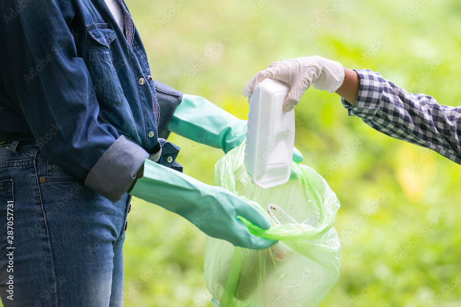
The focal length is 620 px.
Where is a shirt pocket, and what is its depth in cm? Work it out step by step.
Location: (103, 63)
Opposite edges: (96, 23), (111, 102)
Size in pixels = sqrt((111 - 96)^2 + (102 - 23)^2) = 80 px
Real size: about 12.8 cm
Distance from the camera = focal length * real size / size in pixels = 620 * 12.8 / 80 = 99.2 cm
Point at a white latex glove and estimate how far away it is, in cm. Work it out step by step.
Location: (301, 77)
Opposite edges: (245, 85), (343, 72)
Size in pixels = sqrt((343 - 245)^2 + (85 - 72)^2) = 99 px
Real size: about 17.9 cm
Distance from the camera = focal length * real size / size in pixels = 620 * 17.9 / 99 = 112.1 cm
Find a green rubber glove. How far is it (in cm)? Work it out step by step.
Location: (201, 205)
Opposite edges: (140, 177), (276, 242)
Size in pixels = sqrt((276 - 140)^2 + (242 - 177)^2) = 151 px
Real size: about 23.6 cm
Distance from the camera = focal length * real size / size in pixels = 620 * 23.6 / 151 = 96.9 cm
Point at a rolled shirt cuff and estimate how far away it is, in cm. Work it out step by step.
Location: (116, 169)
Opposite edges: (98, 192), (136, 144)
Size in pixels = sqrt((136 - 98)^2 + (192 - 144)^2) = 61 px
Real size: about 9.3 cm
Distance from the camera = focal length * real size / size in pixels = 620 * 9.3 / 61 = 94.5 cm
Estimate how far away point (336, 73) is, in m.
1.169
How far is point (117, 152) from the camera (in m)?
0.933
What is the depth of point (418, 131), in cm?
119.8
